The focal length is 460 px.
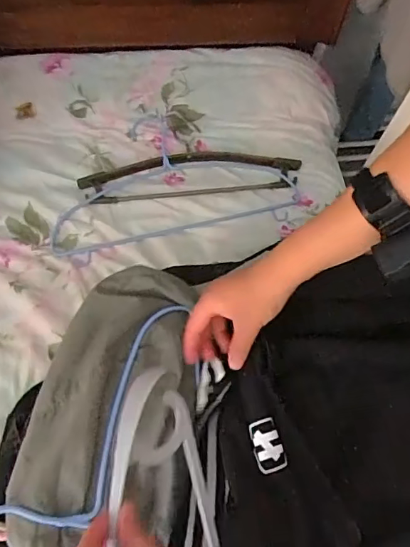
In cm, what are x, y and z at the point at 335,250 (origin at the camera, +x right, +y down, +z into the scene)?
(12.4, -2.3, 44.2)

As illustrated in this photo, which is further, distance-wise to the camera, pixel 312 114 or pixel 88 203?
pixel 312 114

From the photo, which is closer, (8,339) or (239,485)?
(239,485)

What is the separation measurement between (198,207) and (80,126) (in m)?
0.27

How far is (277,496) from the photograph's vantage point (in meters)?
0.50

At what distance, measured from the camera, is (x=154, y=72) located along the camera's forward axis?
884mm

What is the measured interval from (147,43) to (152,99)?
130 mm

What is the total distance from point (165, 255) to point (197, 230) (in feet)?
0.24

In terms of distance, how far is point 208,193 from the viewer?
32.42 inches

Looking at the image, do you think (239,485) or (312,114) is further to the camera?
(312,114)

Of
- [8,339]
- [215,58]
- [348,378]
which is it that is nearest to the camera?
[348,378]

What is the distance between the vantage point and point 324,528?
1.611 ft

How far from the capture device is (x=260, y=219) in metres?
0.81

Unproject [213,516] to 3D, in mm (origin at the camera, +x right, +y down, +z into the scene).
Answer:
(7, 228, 469)

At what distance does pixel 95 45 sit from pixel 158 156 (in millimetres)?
268

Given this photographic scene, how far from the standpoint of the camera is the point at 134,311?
54.5 centimetres

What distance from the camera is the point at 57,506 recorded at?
17.75 inches

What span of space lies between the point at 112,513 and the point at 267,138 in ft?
2.27

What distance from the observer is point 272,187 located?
2.759 feet

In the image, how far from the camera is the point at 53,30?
0.82 m

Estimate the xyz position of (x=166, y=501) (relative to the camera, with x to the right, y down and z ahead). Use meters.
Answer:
(-0.039, 0.227, 0.495)

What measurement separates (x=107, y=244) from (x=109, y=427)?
1.141 ft

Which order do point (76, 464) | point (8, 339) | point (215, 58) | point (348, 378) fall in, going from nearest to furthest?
point (76, 464) < point (348, 378) < point (8, 339) < point (215, 58)
